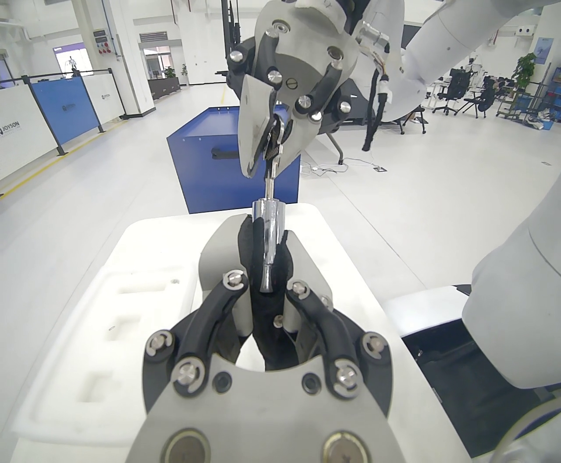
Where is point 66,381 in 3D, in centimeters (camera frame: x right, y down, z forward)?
(-29.5, 21.4, 27.6)

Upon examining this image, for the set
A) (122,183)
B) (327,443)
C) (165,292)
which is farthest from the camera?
(122,183)

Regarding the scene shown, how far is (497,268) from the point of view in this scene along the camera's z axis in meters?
0.29

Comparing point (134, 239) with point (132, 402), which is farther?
point (134, 239)

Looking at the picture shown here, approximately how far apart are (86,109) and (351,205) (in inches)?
208.88

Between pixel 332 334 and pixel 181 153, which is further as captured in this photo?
pixel 181 153

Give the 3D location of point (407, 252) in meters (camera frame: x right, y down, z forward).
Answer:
(0.942, 0.114, 1.389)

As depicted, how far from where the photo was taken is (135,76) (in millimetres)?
4587

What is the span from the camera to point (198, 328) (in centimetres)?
7.1

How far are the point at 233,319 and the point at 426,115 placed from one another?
682.5cm

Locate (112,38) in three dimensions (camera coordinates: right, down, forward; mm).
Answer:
(-3080, -3895, 3734)

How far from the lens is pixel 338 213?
5.803ft

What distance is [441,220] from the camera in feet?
5.46

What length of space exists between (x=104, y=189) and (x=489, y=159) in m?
4.96

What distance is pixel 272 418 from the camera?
0.05 metres

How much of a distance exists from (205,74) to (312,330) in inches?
296.34

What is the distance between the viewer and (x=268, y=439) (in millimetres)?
45

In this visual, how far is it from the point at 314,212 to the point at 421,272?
1.03m

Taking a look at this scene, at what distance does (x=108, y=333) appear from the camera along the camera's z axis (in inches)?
13.29

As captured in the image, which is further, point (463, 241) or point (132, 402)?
point (463, 241)

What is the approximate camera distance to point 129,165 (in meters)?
2.70

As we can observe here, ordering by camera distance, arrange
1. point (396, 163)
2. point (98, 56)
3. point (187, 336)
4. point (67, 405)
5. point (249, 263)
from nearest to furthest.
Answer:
point (187, 336) < point (249, 263) < point (67, 405) < point (396, 163) < point (98, 56)

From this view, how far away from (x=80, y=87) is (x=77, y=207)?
11.631 ft
